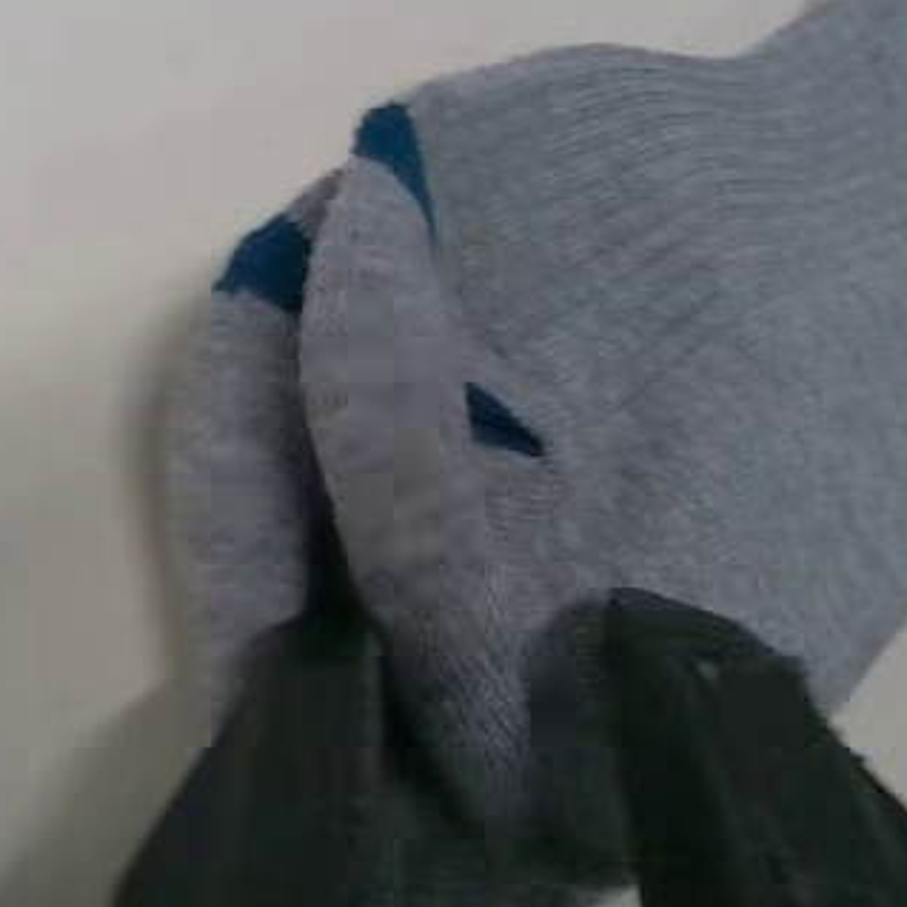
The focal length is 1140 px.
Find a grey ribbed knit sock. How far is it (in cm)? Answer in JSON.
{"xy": [725, 335], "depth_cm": 12.8}
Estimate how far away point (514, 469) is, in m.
0.106
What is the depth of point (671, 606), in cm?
9.3
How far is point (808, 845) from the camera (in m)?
0.065
